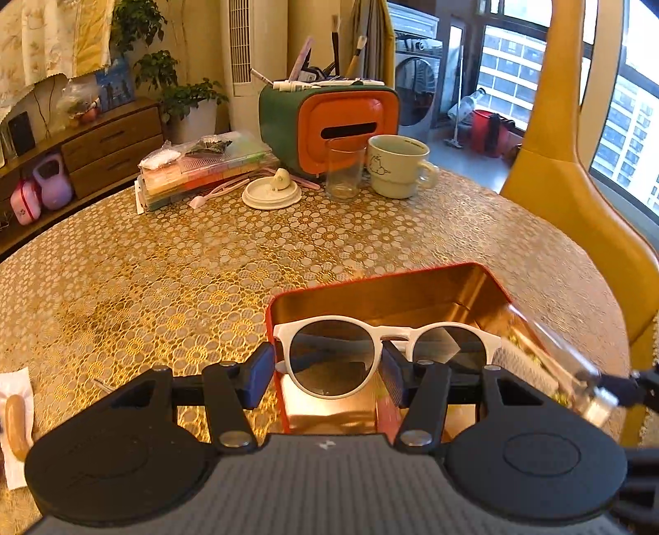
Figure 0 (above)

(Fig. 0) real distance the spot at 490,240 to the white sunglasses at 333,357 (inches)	12.8
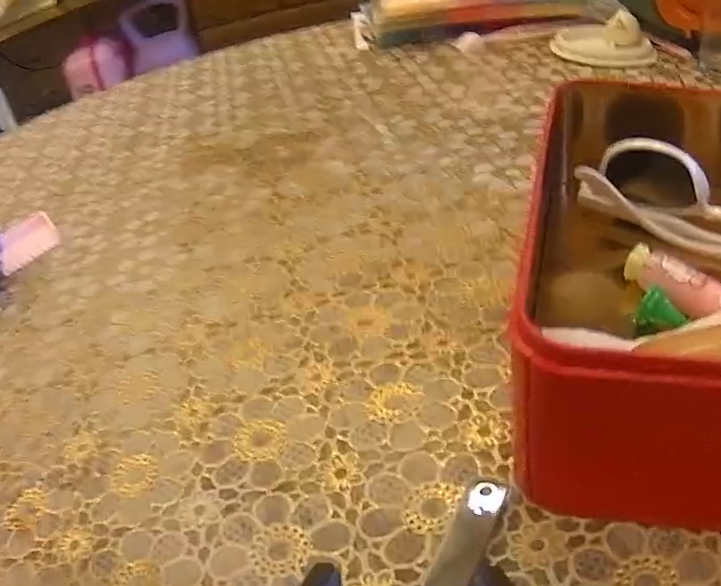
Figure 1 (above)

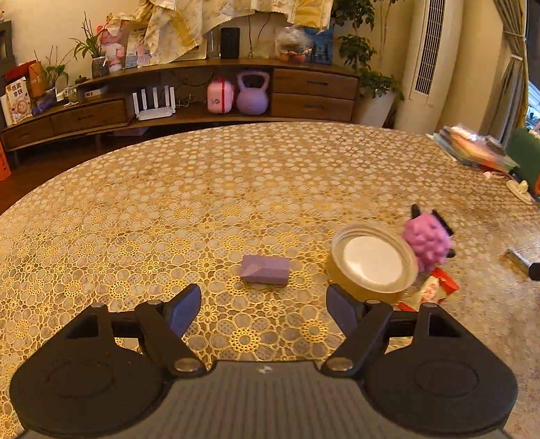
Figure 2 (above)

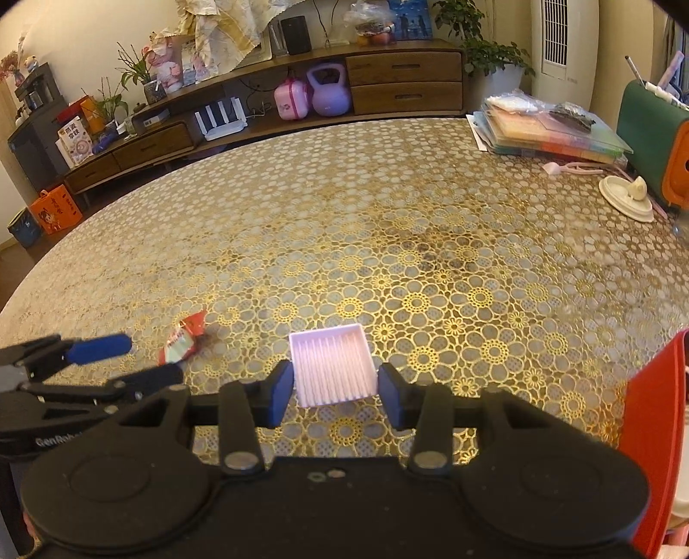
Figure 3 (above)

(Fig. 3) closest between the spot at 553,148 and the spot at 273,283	spot at 273,283
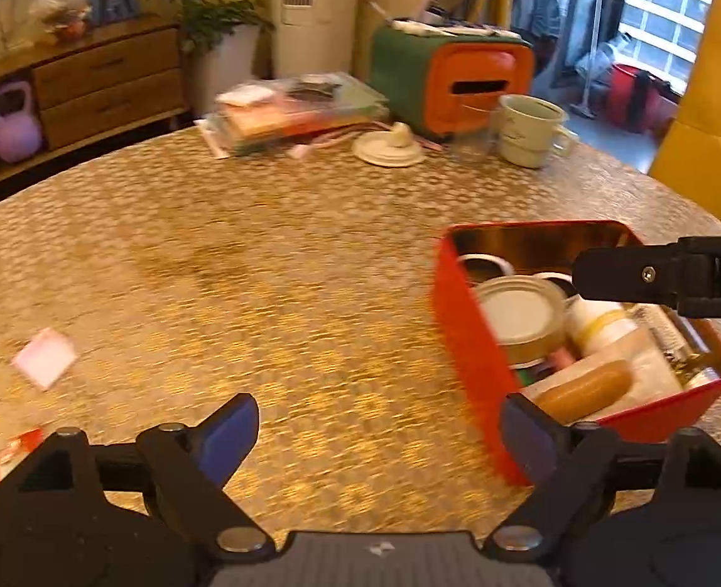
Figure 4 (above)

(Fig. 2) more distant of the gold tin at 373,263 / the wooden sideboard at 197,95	wooden sideboard
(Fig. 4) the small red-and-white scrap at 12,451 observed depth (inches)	9.3
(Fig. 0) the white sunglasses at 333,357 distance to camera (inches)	5.7
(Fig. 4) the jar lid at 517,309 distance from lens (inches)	12.3
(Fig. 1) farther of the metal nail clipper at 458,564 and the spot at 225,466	spot at 225,466
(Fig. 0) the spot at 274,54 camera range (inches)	50.8
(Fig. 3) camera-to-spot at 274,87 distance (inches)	57.2
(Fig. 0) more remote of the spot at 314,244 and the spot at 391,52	spot at 391,52
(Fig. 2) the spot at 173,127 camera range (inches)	59.6
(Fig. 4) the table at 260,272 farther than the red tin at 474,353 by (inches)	4.0
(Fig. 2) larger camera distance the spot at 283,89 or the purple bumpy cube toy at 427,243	spot at 283,89
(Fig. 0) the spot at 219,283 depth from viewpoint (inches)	12.0
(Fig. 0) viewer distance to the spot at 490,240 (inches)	14.6
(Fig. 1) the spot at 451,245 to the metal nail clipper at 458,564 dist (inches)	6.6
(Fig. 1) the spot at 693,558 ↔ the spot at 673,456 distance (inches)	1.4
